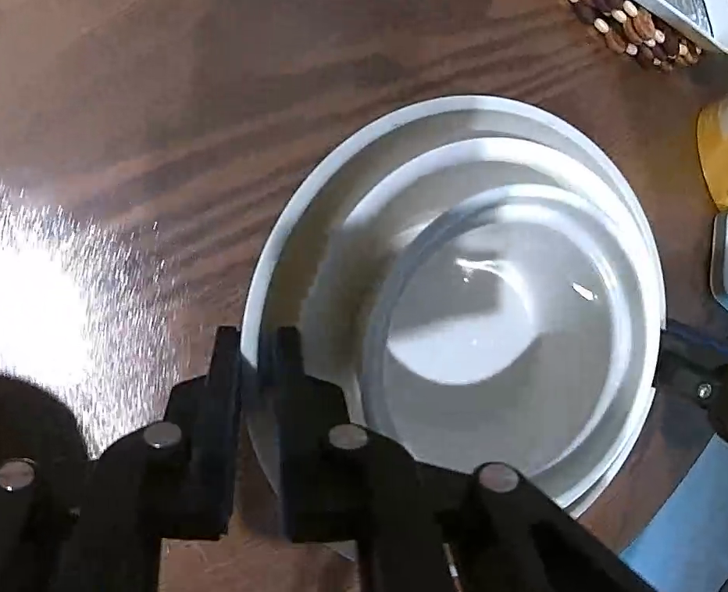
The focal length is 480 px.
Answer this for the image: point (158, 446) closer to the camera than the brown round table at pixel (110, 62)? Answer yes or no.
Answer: yes
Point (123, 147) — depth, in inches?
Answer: 6.2 inches
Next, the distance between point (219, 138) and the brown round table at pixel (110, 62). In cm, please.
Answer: 5.9 centimetres
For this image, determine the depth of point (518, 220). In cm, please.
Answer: 13.9 centimetres
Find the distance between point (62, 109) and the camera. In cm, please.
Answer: 15.1 centimetres
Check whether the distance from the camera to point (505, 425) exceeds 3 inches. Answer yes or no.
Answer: yes
